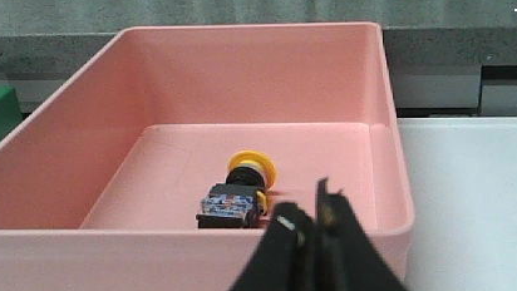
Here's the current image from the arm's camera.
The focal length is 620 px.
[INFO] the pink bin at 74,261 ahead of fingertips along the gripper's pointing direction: 15 centimeters
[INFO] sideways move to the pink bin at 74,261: left by 11 centimeters
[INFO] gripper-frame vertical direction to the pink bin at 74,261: down
